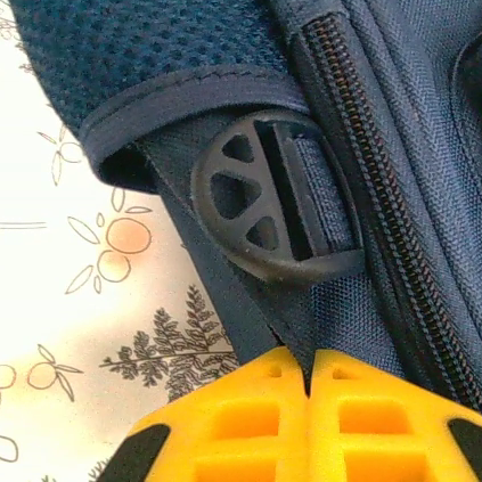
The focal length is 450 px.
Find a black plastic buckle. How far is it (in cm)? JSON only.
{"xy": [252, 194], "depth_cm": 7.6}
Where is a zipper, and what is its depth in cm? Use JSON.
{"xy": [418, 296], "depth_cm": 8.0}
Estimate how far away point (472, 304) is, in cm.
8.0
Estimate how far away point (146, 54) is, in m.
0.073
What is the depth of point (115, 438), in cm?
12.0
